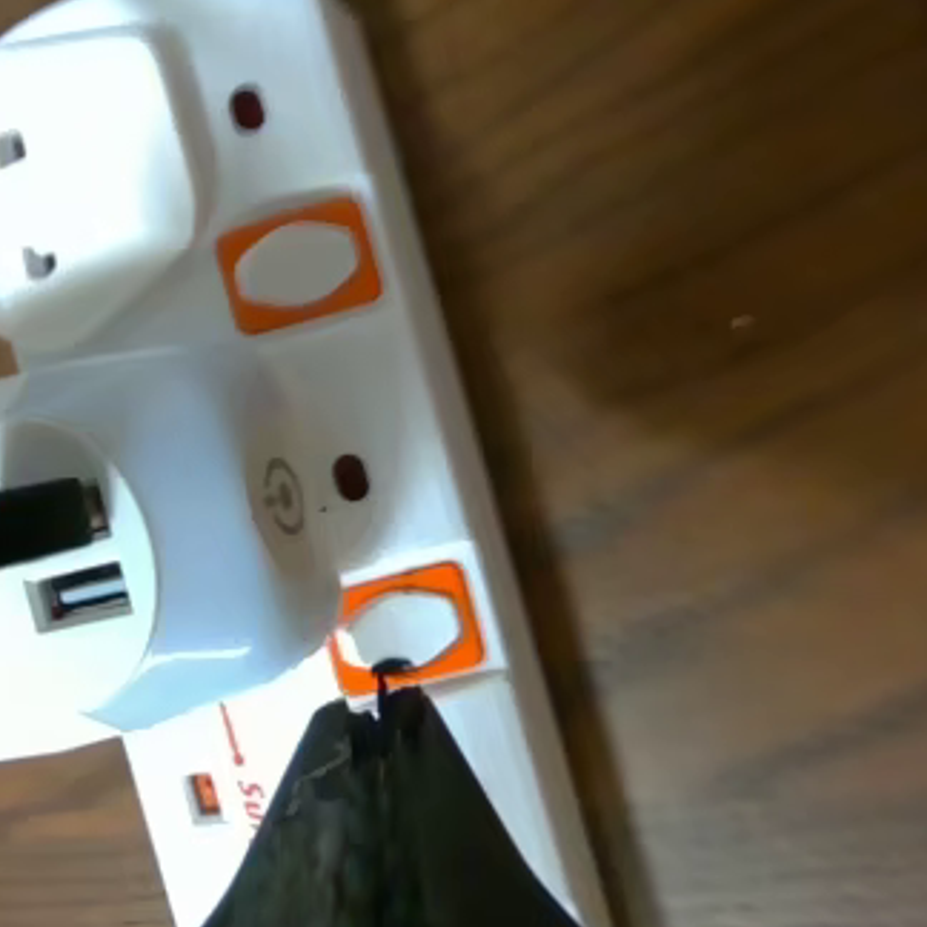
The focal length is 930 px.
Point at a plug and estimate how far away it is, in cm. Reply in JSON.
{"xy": [58, 153], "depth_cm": 14.0}
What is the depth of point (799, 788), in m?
0.14
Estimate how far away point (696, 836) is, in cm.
14.2
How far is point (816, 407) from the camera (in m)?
0.13
